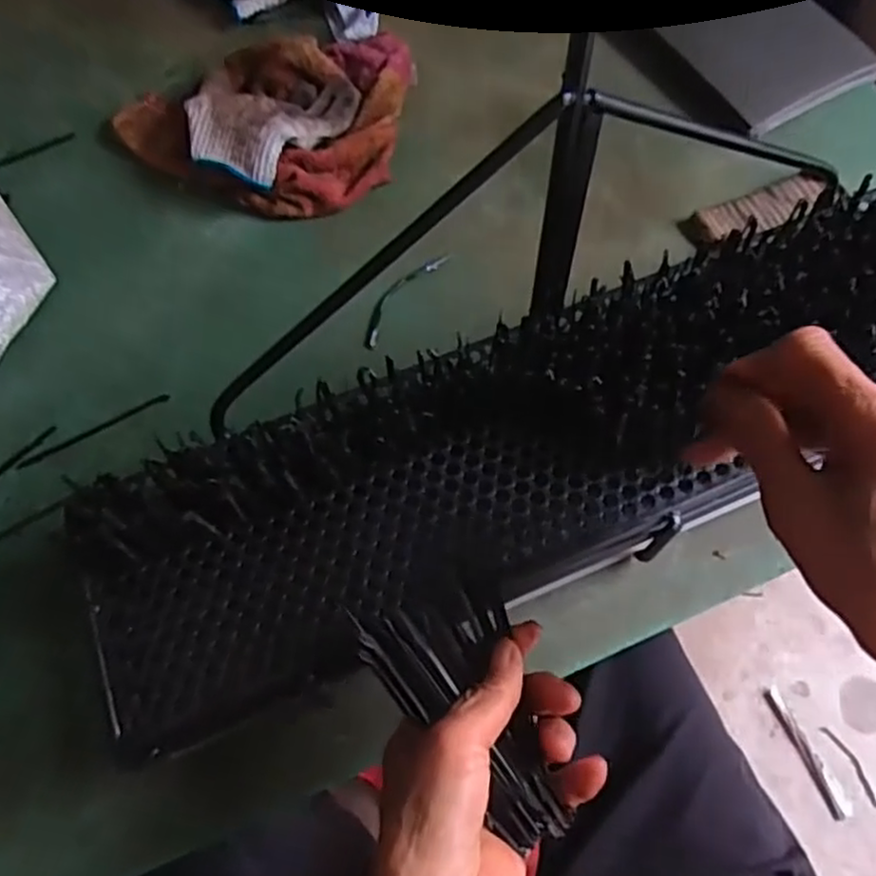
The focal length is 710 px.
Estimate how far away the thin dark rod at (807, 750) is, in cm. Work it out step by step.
Edge pixels: (770, 686), (846, 818)
True size ~ 20.2 cm
Size in pixels = sqrt((846 - 770)**2 + (818 - 686)**2) = 152 px
Depth = focal length * true size / size in pixels = 710 * 20.2 / 152 = 94.4 cm
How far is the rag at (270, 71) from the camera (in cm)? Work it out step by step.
Edge pixels: (110, 122), (402, 107)
True size ~ 24.4 cm
Size in pixels = sqrt((402 - 110)**2 + (122 - 107)**2) = 292 px
Depth = focal length * true size / size in pixels = 710 * 24.4 / 292 = 59.3 cm
